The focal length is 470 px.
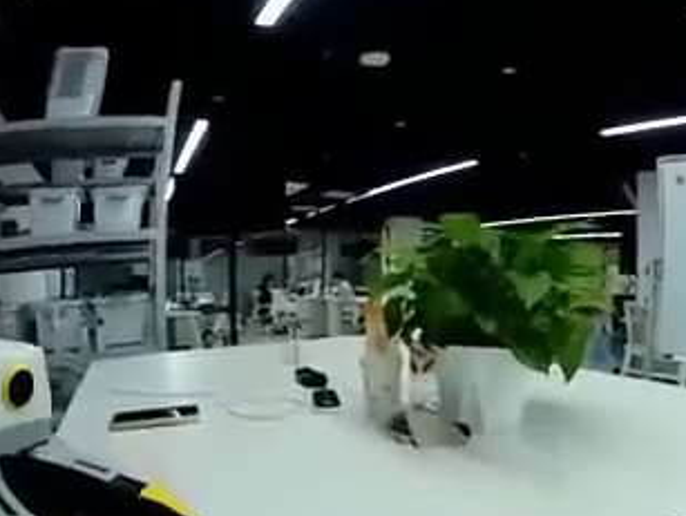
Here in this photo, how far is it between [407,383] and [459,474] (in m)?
0.352

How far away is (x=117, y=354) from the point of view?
2.219 meters

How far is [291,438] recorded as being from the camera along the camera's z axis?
66.7 cm

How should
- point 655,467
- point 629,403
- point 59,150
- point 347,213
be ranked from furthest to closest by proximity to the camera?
1. point 347,213
2. point 59,150
3. point 629,403
4. point 655,467

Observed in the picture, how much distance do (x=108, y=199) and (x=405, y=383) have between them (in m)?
2.119

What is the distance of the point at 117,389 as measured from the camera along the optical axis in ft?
3.421

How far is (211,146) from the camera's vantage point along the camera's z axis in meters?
5.167

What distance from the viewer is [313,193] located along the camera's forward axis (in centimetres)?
605.4

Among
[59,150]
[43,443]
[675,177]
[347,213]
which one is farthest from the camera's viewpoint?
[347,213]

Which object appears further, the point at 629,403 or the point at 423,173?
the point at 423,173

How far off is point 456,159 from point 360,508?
5399 mm

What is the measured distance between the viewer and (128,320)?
2.325 metres

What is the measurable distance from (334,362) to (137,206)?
1653 millimetres

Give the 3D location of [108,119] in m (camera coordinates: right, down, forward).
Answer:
(-1.244, -0.772, 2.195)

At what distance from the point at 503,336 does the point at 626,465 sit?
9.52 inches

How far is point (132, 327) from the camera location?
2.331 metres

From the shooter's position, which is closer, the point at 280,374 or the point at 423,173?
the point at 280,374

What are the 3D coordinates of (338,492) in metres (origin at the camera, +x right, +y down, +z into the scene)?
(-0.011, 0.255, 0.473)

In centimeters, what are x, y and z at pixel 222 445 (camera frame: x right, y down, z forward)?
(-18.5, 26.4, 63.6)

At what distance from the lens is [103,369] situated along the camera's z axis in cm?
132.6

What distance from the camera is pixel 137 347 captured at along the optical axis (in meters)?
2.294

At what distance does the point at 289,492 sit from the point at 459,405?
0.314 m

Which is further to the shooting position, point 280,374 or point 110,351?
point 110,351
